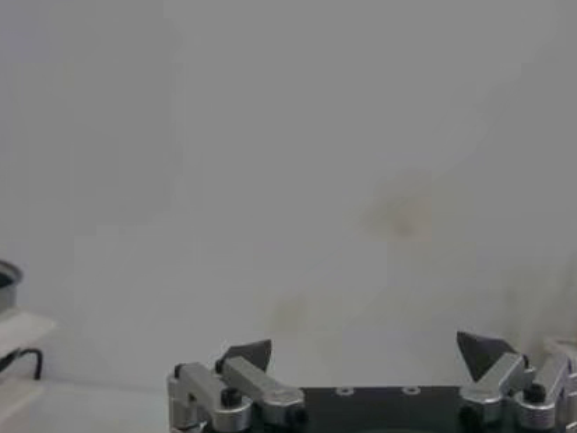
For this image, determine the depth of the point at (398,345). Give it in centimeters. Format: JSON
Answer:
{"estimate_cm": 72.0}
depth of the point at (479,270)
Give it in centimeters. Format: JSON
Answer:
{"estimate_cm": 71.2}
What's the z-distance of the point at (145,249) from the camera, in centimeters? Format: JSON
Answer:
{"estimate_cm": 72.4}
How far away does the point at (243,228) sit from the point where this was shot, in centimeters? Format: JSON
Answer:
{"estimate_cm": 71.9}
